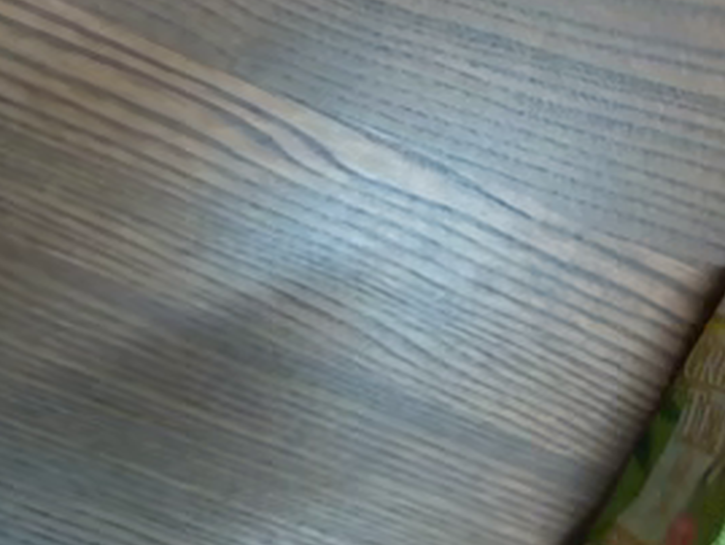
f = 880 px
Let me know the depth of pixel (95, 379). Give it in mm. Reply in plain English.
From the lens, pixel (95, 379) is about 263 mm away.
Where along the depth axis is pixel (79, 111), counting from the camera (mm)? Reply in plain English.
Pixel (79, 111) appears at a camera distance of 258 mm.
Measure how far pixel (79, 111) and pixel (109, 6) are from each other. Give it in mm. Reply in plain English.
distance from pixel (79, 111) to pixel (109, 6) is roughly 33 mm
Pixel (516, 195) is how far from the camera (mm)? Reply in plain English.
The camera's distance to pixel (516, 195) comes out to 283 mm.
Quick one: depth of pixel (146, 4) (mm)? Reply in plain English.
Measured from the camera, pixel (146, 4) is 260 mm away.
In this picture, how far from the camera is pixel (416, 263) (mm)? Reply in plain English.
The z-distance from the camera to pixel (416, 263) is 278 mm.
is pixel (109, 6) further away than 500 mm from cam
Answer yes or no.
no
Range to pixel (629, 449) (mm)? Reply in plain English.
The camera's distance to pixel (629, 449) comes out to 295 mm.
